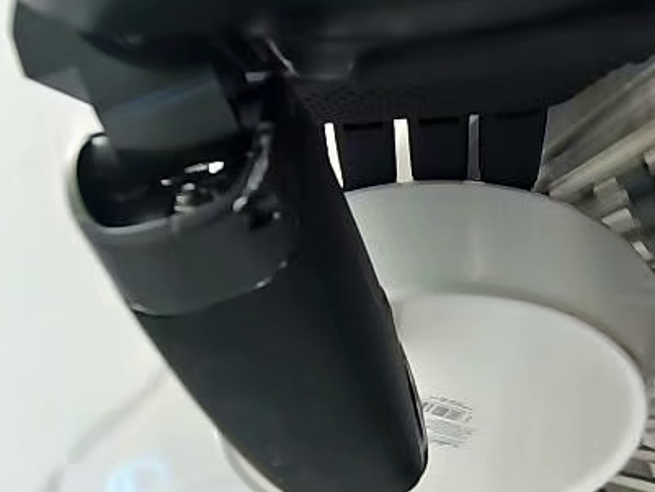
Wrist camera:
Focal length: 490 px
How far is point (445, 18) from where the picture was taken in cm?
4.9 cm.
Point (294, 192) or point (131, 481), which one's closer?
Point (294, 192).
Measure the straight-line distance from point (115, 208) to point (445, 18). [cm]
4.1 cm.
Please tell me the depth of point (115, 208) as seen from the camera. [cm]
5.7 cm.
Tell me how far it is between point (294, 192) and point (374, 358). [cm]
2.7 cm.
So how far is point (376, 237) from point (131, 481) in cm?
45.5 cm.
Judge whether point (155, 402) lies more than 20 cm away from the camera. Answer yes or no.
Yes.
Camera distance of point (376, 237) in cm?
11.5 cm.
